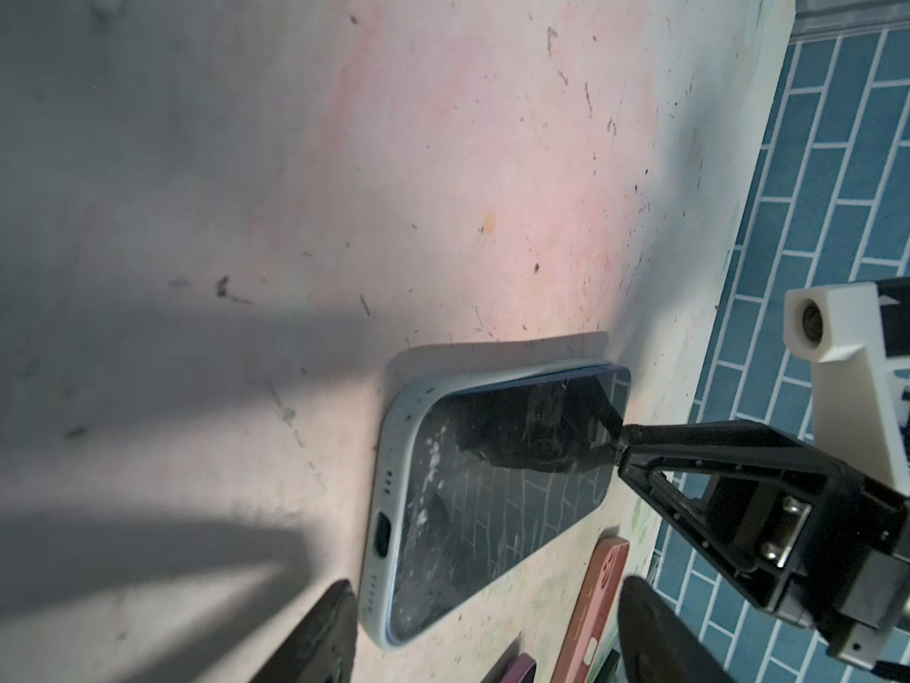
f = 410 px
What's the fingertip-to-target distance if the target is the phone @ (490, 473)?
A) 4cm
B) 1cm
C) 7cm
D) 2cm
A)

